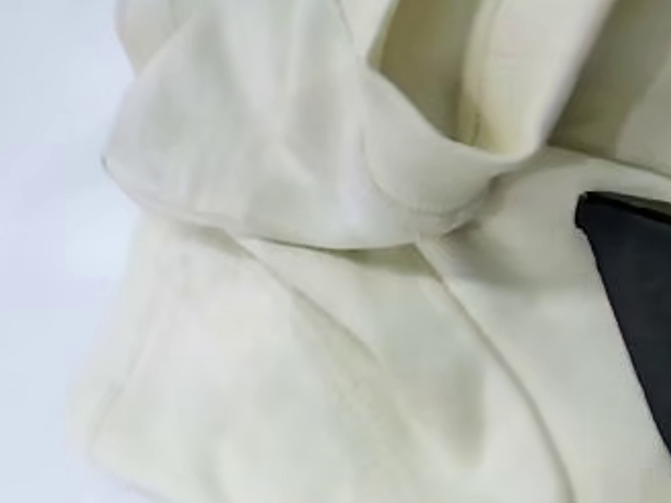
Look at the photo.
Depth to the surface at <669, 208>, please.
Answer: About 7.7 cm.
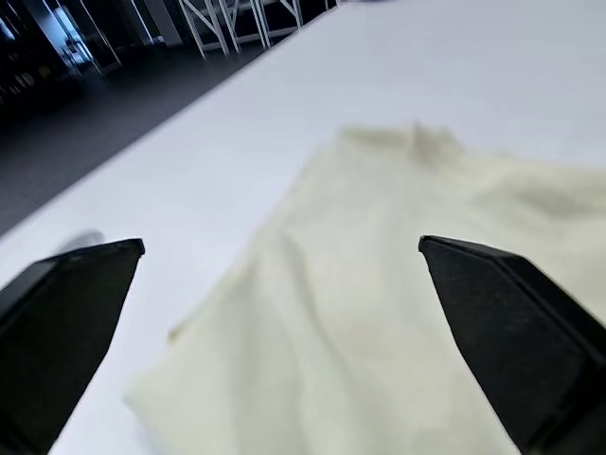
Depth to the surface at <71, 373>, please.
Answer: About 6.7 cm.
